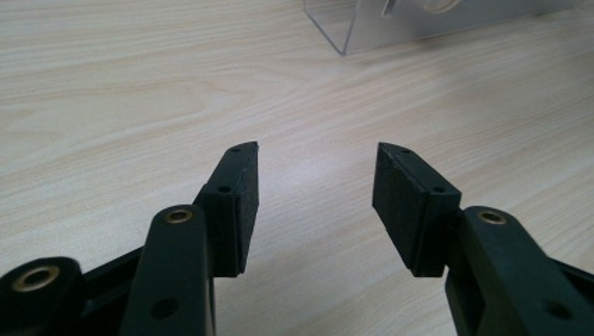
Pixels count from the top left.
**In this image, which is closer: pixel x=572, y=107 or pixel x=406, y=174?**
Pixel x=406, y=174

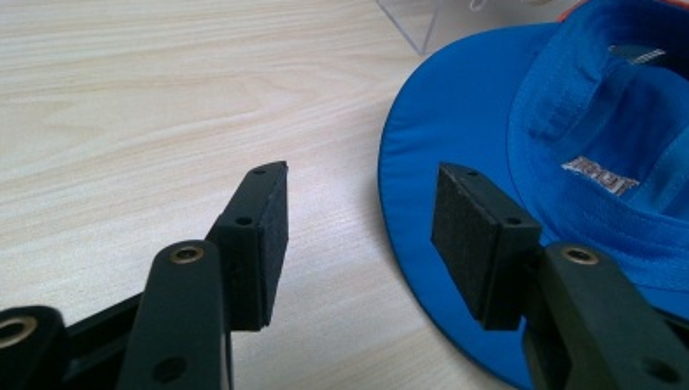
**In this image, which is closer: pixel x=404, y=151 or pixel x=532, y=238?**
Pixel x=532, y=238

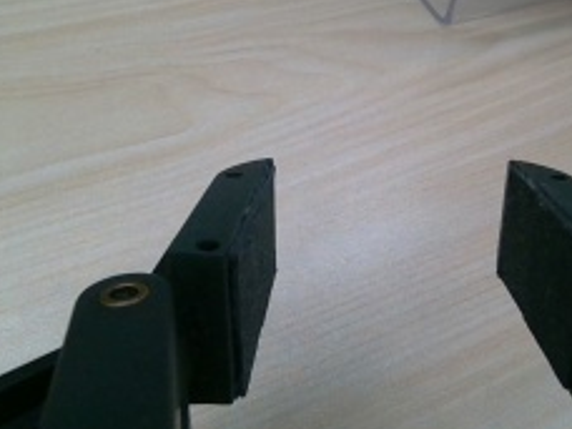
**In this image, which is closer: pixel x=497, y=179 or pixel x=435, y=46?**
Pixel x=497, y=179

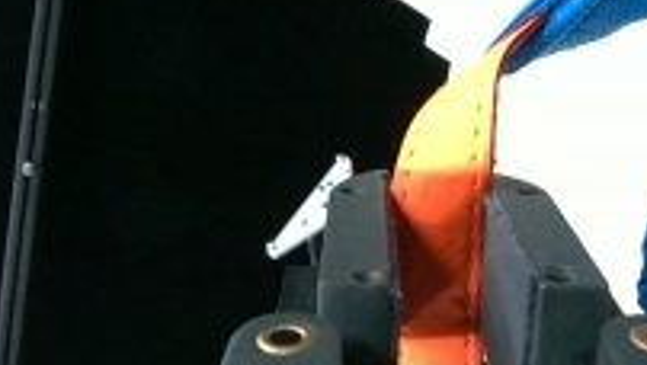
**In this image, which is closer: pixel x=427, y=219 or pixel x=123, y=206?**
Pixel x=427, y=219

